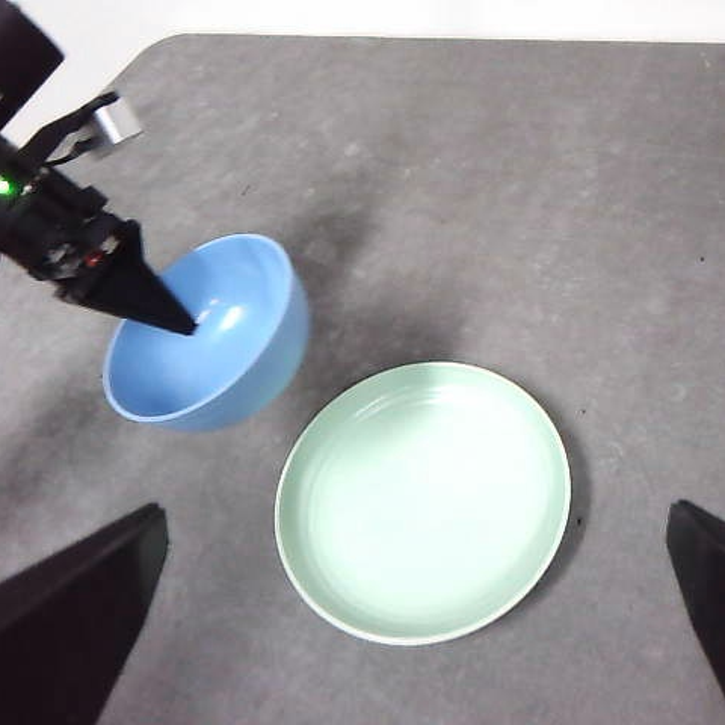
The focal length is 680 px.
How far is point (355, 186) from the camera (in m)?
0.685
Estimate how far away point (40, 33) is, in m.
0.335
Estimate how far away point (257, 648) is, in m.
0.435
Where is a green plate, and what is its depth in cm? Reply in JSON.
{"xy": [423, 509], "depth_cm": 46.1}
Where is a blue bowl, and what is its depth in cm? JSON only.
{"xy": [212, 370], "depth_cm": 45.3}
